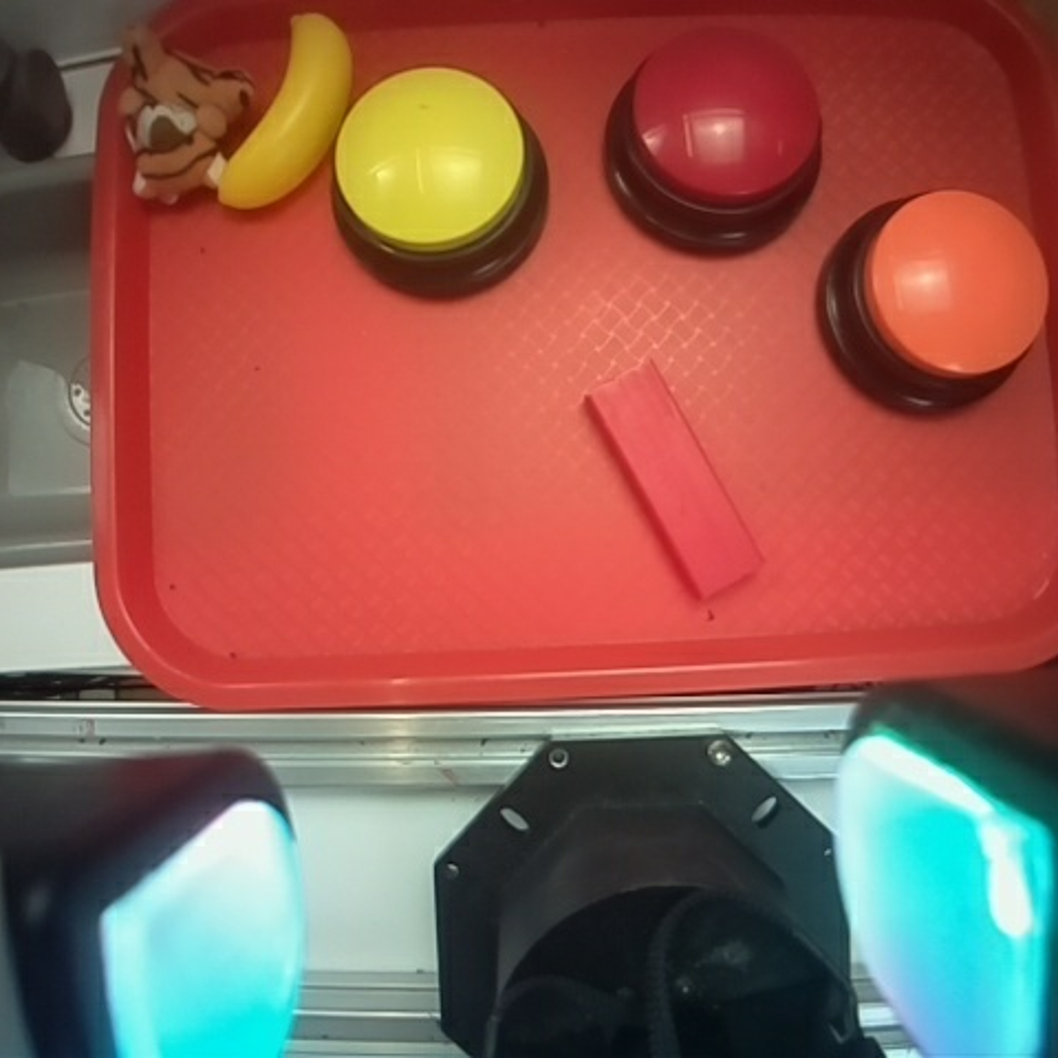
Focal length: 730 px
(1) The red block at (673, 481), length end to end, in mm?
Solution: I make the red block at (673, 481) about 91 mm.
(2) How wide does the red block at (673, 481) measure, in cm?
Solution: Approximately 2.9 cm.
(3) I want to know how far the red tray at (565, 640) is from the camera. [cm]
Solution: I'd say 28.8 cm.
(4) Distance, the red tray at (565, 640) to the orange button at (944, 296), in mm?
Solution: Estimated: 191 mm.
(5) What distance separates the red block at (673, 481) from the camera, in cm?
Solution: About 27.7 cm from the camera.
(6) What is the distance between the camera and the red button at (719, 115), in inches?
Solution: Estimated at 10.3 in.
